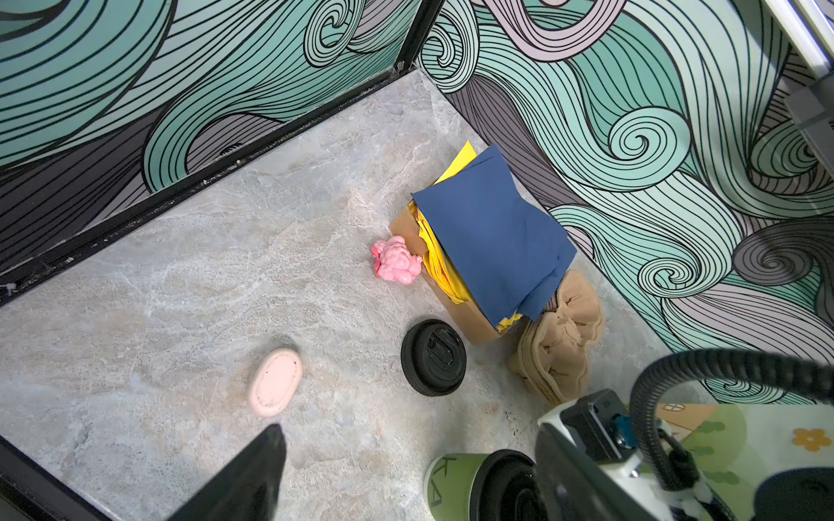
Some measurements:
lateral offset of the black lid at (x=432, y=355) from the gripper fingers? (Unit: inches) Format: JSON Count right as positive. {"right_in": 1.2}
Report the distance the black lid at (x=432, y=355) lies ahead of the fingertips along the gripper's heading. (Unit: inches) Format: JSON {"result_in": 8.3}
